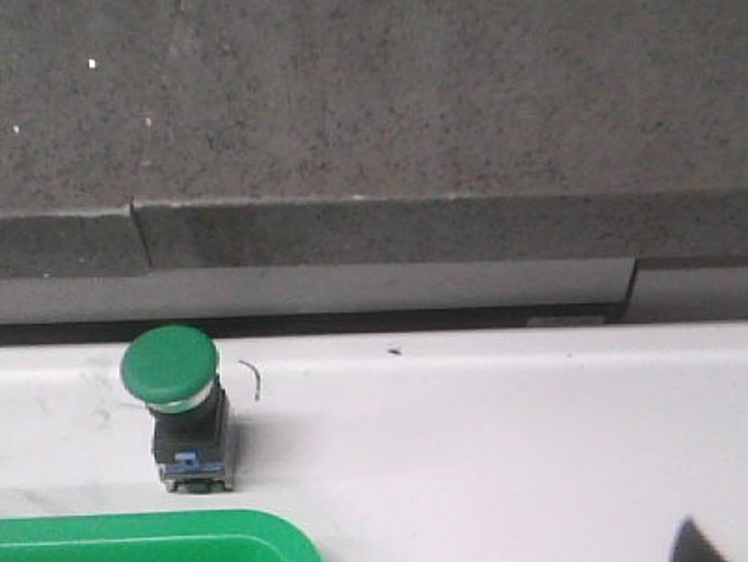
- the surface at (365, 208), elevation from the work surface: 8.8 cm
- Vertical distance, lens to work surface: 34.9 cm
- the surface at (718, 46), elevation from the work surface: 9.3 cm
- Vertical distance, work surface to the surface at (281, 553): 3.1 cm
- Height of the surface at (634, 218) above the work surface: 8.0 cm
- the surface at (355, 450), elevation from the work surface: 0.0 cm
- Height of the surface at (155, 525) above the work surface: 3.2 cm
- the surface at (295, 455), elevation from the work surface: 0.0 cm
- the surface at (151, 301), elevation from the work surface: 2.0 cm
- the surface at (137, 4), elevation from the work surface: 9.2 cm
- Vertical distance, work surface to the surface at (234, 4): 9.3 cm
